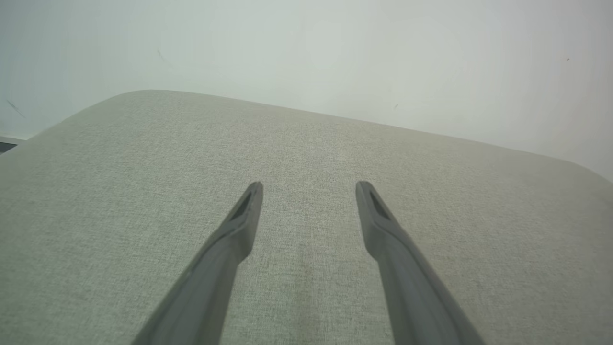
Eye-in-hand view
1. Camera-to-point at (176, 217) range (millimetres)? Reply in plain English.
Relative to the camera, the point at (176, 217) sits at a depth of 193 mm.
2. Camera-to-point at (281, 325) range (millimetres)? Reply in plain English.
Relative to the camera, the point at (281, 325) sits at a depth of 150 mm.
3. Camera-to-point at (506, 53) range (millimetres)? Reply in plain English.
Relative to the camera, the point at (506, 53) sits at a depth of 525 mm.
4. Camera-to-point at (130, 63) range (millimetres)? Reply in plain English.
Relative to the camera, the point at (130, 63) sits at a depth of 547 mm.
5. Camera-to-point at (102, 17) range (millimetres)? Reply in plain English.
Relative to the camera, the point at (102, 17) sits at a depth of 487 mm.
